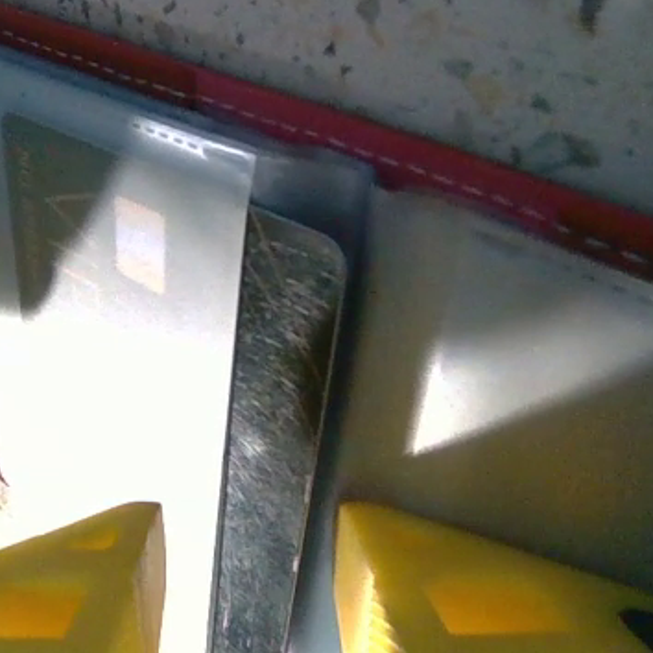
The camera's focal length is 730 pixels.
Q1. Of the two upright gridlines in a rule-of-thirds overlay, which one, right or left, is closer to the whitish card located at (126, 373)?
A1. Left.

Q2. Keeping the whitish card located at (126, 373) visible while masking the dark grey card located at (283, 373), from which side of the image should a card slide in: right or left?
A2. Right.

